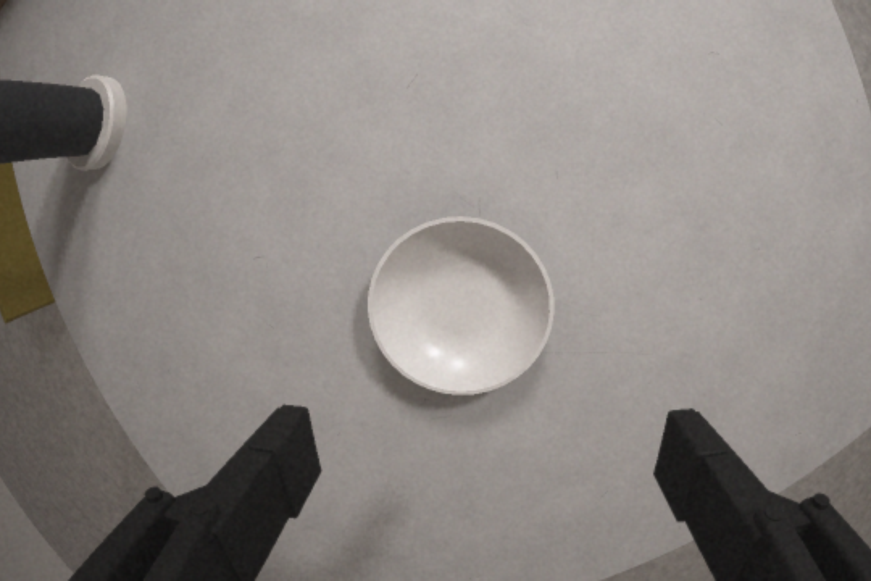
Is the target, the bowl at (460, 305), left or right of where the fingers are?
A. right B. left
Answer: B
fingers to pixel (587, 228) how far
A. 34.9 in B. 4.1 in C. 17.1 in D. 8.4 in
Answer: D
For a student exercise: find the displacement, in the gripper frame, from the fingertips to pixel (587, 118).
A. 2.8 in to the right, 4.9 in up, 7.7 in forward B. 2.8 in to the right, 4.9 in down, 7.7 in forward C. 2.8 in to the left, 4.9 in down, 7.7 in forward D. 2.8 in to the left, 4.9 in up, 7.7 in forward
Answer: A
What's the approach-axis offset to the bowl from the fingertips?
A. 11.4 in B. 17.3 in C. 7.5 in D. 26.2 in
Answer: C
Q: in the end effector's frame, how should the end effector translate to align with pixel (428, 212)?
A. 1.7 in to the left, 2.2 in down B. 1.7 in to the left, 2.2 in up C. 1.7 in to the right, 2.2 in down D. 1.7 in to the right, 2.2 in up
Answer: B
